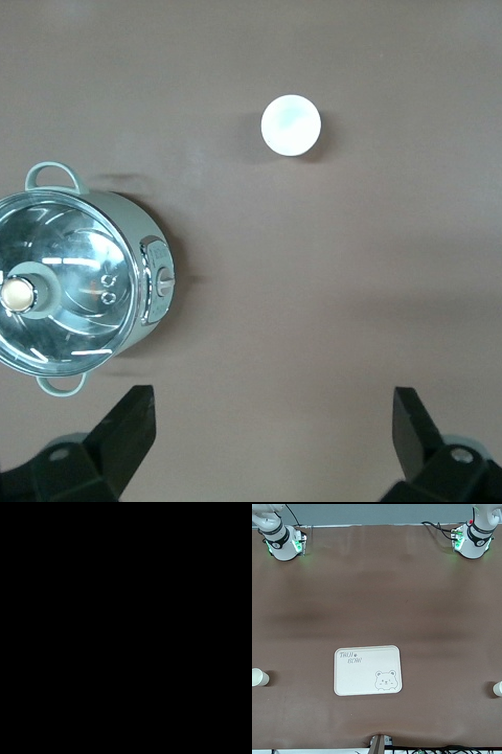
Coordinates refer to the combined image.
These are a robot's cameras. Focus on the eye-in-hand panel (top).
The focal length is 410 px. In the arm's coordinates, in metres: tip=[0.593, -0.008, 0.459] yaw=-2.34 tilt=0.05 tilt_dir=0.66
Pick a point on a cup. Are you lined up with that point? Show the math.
Cup: pixel (291, 125)
Where the gripper would land: (306, 271)
Offset right in the picture ~ -0.015 m
Offset up in the picture ~ 0.205 m
Picture right, in the arm's axes = (cos(yaw), sin(yaw)) = (cos(-2.34), sin(-2.34)) = (-0.696, -0.718)
Picture up, in the arm's axes = (-sin(yaw), cos(yaw)) = (0.718, -0.696)
Move = offset right * picture right + offset up * picture up = -0.015 * (-0.696, -0.718) + 0.205 * (0.718, -0.696) = (0.158, -0.132) m
Goal = tip + move = (0.593, -0.008) + (0.158, -0.132) = (0.751, -0.140) m
Distance to move = sqrt(0.158**2 + (-0.132)**2) = 0.206 m
Lined up (within 0.02 m)? 0.206 >= 0.02, so no
